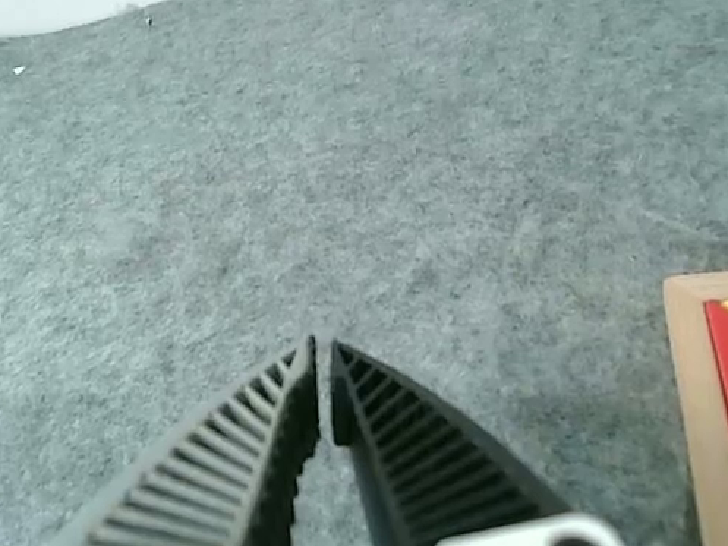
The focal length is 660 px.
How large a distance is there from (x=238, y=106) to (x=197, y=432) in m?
0.244

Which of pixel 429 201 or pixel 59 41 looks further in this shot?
pixel 59 41

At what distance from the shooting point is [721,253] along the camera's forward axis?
0.618 ft

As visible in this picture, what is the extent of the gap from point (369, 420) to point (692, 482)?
9.8 centimetres

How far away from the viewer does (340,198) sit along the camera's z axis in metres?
0.259

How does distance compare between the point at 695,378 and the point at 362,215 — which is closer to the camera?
the point at 695,378

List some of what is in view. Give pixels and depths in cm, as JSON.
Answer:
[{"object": "tray", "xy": [690, 404], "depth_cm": 16.8}]

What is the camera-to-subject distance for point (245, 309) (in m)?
0.245

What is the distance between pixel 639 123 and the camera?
225 millimetres

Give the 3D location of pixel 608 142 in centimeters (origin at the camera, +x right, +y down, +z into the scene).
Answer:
(8.5, -4.5, 22.5)

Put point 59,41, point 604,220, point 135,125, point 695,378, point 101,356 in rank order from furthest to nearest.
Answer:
1. point 59,41
2. point 135,125
3. point 101,356
4. point 604,220
5. point 695,378

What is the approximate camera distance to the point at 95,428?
0.241m

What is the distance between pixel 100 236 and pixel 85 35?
0.181m

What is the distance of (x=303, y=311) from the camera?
0.768 feet

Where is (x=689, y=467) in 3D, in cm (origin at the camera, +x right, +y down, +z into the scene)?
(8.0, 4.8, 16.2)

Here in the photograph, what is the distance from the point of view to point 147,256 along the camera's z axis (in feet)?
0.922

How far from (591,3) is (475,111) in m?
0.071

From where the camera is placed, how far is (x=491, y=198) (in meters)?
0.231
